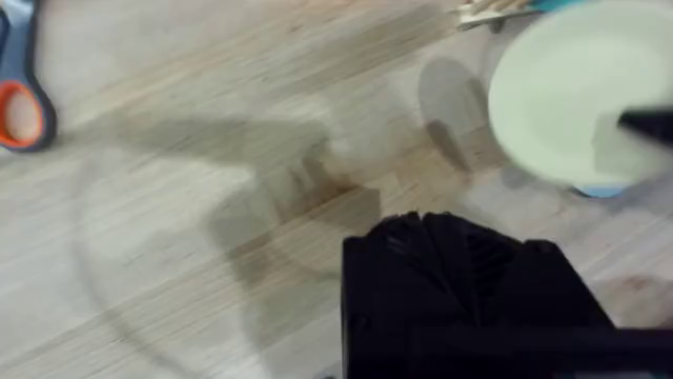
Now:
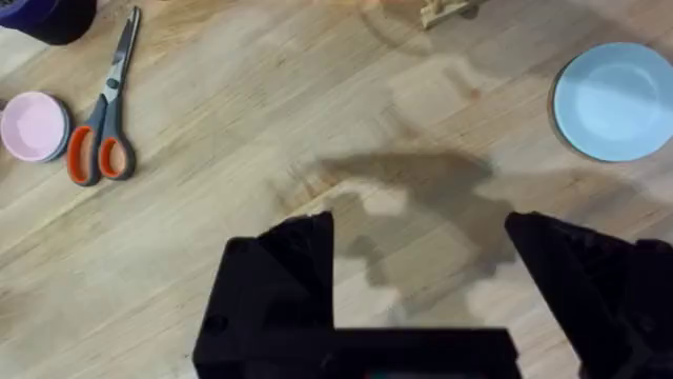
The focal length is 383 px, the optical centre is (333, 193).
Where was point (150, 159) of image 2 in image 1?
[84, 126]
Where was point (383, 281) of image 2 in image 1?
hidden
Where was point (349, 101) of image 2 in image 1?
[373, 95]
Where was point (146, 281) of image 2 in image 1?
[62, 307]
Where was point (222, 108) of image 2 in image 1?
[207, 72]
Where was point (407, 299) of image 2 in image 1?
hidden
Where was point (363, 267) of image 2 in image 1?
hidden
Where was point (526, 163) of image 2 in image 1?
[532, 190]
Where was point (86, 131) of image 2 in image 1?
out of view
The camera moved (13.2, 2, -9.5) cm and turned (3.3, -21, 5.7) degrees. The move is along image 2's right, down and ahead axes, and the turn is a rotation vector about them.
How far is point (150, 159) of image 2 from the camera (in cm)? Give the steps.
In image 1: (84, 126)
Lens distortion: small
With the camera's turn undone = (84, 126) rotated by (-3.3, 21, -5.7) degrees = (249, 172)
Parallax in x = 249 - 150 = 99 px
Pixels from centre = 249 - 333 = -84 px
Depth = (focal length × move right - pixels from centre × move ahead) / parallax = (383 × 13.2 - (-84) × (-9.5)) / 99 = (5055.6 - 798) / 99 = 4257.6 / 99 = 43.0 cm
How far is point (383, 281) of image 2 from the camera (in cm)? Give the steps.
In image 1: hidden, so can't triangulate
Depth ≈ 39.9 cm
